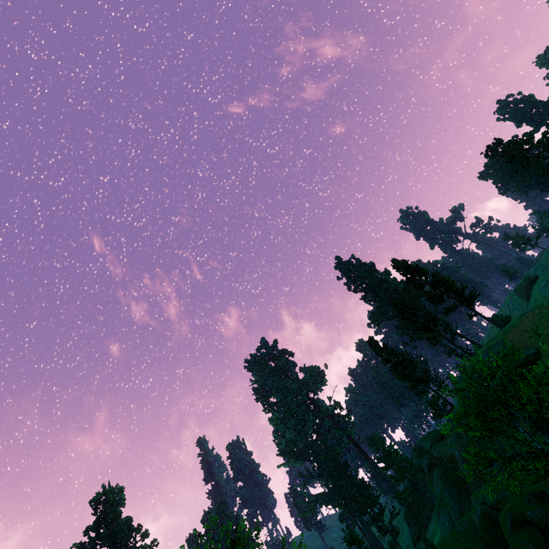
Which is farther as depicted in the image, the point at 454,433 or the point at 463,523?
the point at 454,433

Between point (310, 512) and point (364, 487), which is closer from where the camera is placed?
point (364, 487)

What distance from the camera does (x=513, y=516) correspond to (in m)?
21.2

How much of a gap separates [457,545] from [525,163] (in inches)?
2177

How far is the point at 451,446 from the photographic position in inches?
1389

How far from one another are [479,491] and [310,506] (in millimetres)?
62019

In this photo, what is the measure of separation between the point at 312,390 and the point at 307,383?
2227 mm

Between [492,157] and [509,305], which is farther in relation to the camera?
[509,305]

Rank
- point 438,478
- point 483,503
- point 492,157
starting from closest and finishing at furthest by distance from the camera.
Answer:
point 483,503 → point 438,478 → point 492,157

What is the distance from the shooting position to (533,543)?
19578 millimetres

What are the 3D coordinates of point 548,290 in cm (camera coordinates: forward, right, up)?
(5622, 5613, -325)

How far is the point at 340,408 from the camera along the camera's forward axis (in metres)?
70.6

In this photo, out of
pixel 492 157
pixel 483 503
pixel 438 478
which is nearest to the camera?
pixel 483 503

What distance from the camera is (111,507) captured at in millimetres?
71875

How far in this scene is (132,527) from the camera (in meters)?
70.0

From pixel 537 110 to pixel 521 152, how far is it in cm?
4584

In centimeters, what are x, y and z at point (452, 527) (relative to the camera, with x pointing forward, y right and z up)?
(3177, 2060, -2923)

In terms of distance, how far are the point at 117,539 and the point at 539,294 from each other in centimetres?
11275

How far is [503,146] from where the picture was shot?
49438 millimetres

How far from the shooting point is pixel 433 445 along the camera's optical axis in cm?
3956

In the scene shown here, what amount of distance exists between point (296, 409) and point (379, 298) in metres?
37.5

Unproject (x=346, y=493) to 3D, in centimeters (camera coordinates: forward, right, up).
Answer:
(6725, 1755, -5369)

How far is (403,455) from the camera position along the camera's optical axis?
5878 cm
